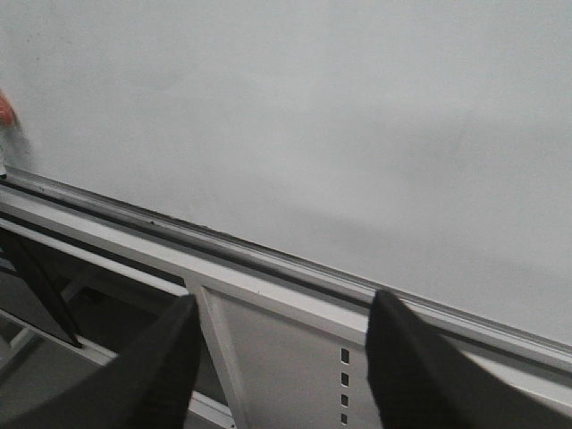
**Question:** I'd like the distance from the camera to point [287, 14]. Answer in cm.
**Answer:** 19.2 centimetres

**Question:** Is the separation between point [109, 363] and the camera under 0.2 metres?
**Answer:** Yep

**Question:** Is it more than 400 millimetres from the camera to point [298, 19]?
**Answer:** Nope

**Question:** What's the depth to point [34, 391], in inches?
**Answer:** 44.3 inches

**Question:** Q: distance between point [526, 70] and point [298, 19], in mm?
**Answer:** 94 millimetres

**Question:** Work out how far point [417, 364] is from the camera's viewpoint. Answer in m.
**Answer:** 0.081 metres

